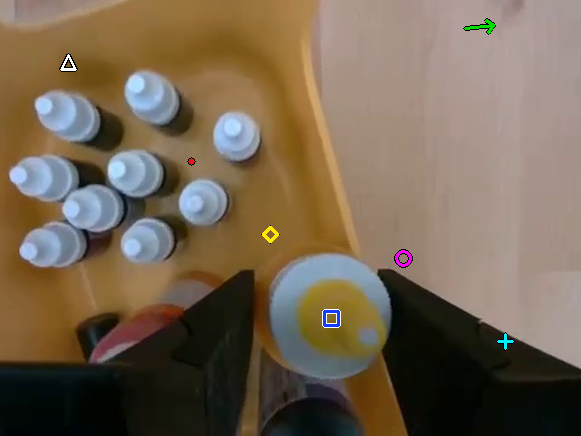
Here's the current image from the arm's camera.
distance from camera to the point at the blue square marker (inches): 3.1
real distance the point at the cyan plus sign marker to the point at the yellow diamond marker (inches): 5.1
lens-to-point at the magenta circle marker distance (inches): 7.7
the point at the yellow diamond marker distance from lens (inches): 7.4
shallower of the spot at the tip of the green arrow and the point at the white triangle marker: point at the white triangle marker
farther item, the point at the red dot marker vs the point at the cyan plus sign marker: point at the red dot marker
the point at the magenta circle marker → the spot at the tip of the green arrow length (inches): 4.8
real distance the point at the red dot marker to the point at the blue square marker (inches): 4.9
